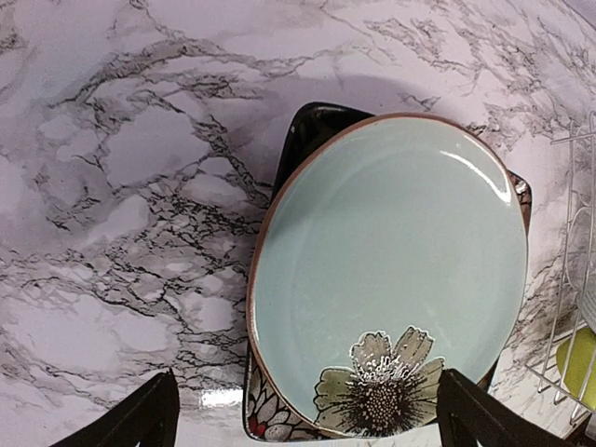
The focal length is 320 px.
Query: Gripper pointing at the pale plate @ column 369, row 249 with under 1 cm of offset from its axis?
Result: No.
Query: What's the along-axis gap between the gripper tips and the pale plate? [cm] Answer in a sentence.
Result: Measured along the approach axis, the fingertips are short of the pale plate by 8.2 cm.
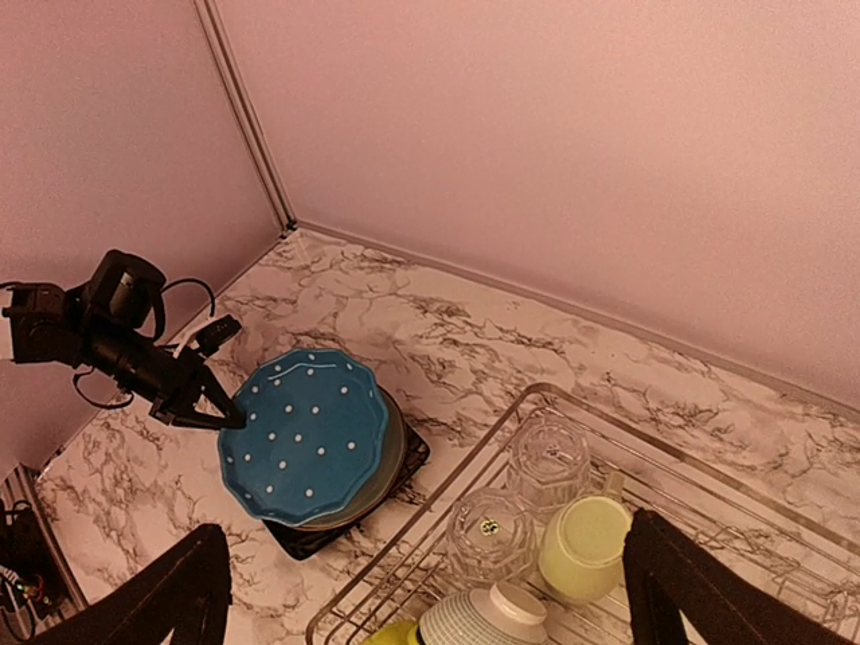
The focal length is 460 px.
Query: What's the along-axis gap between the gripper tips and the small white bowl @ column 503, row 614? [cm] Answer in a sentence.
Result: Measured along the approach axis, the fingertips are short of the small white bowl by 9.7 cm.
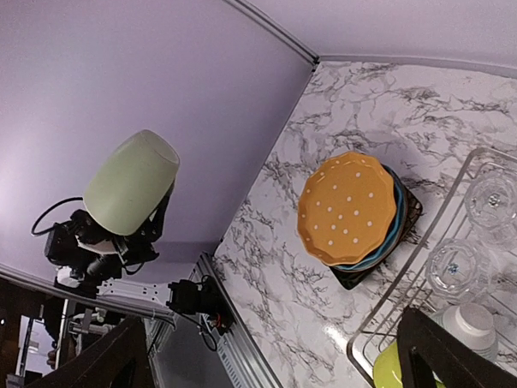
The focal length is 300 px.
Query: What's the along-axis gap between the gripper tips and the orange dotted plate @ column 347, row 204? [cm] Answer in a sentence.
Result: Measured along the approach axis, the fingertips are short of the orange dotted plate by 36.1 cm.
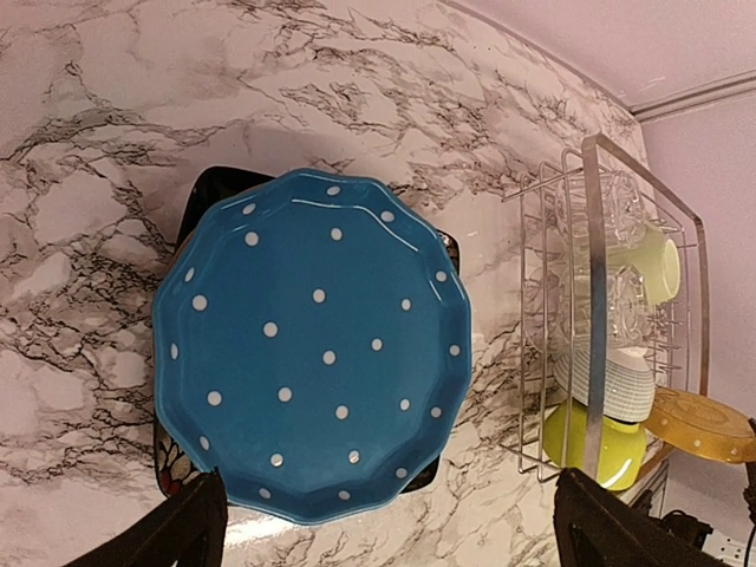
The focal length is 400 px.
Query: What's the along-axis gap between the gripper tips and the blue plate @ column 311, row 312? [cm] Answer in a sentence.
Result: Measured along the approach axis, the fingertips are short of the blue plate by 12.9 cm.
